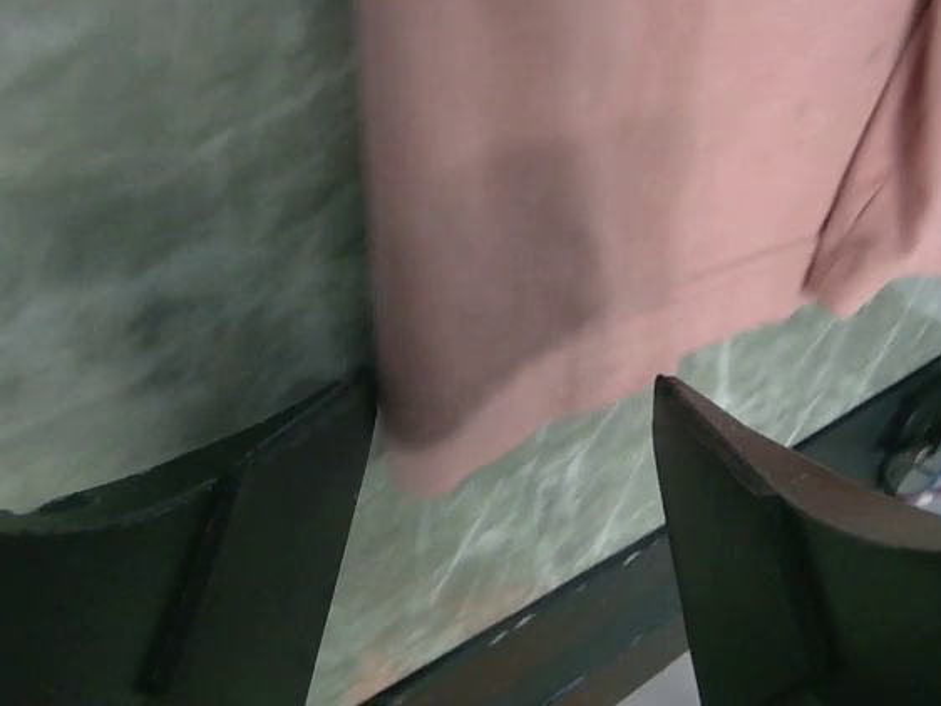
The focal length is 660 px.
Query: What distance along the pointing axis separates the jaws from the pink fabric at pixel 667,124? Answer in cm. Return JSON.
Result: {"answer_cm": 6.1}
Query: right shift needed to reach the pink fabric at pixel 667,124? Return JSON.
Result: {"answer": true}
